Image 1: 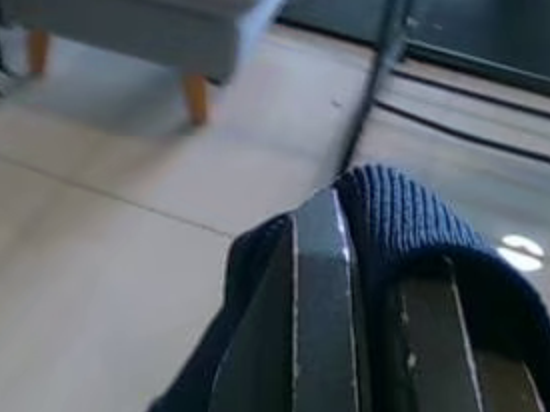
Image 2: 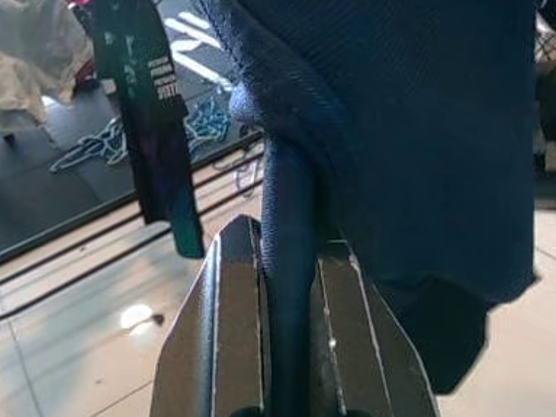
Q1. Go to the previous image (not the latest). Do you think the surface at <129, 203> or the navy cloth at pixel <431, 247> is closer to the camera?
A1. navy cloth at pixel <431, 247>

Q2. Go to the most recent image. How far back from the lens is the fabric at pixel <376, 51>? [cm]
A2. 11.4

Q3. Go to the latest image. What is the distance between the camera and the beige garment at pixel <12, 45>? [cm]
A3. 98.1

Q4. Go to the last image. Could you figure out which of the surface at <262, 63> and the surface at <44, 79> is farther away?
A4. surface at <44, 79>

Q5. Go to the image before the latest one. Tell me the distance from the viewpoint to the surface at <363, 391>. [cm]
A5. 7.5

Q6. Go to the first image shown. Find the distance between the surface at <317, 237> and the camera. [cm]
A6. 8.2

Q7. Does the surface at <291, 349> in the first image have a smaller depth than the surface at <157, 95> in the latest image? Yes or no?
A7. Yes.

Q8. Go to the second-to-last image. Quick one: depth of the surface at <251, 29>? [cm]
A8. 118.3

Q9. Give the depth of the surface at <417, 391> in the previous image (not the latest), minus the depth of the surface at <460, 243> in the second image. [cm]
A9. -5.3

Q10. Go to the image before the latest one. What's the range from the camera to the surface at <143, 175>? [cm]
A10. 122.5

